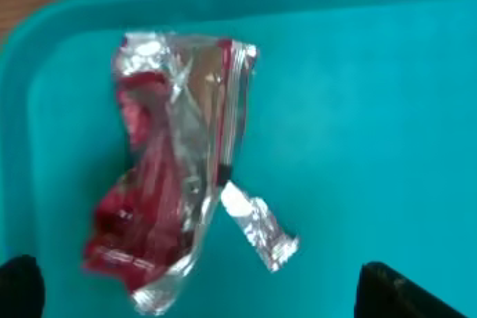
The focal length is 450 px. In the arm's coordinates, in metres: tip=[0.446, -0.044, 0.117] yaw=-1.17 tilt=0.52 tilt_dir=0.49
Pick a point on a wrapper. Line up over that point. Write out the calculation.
Wrapper: pixel (172, 162)
Going straight down, the gripper lands at: (209, 215)
Error right in the image ≈ -0.014 m
Error up in the image ≈ 0.022 m
Image right, in the arm's axes = (cos(yaw), sin(yaw)) = (cos(-1.17), sin(-1.17)) = (0.390, -0.921)
Image up, in the arm's axes = (-sin(yaw), cos(yaw)) = (0.921, 0.390)
Move = error right * image right + error up * image up = -0.014 * (0.390, -0.921) + 0.022 * (0.921, 0.390) = (0.015, 0.021) m
Target = tip + move = (0.446, -0.044) + (0.015, 0.021) = (0.461, -0.023) m
Distance to move = sqrt(0.015^2 + 0.021^2) = 0.026 m
Already lined up (within 0.02 m)? 0.026 >= 0.02, so no
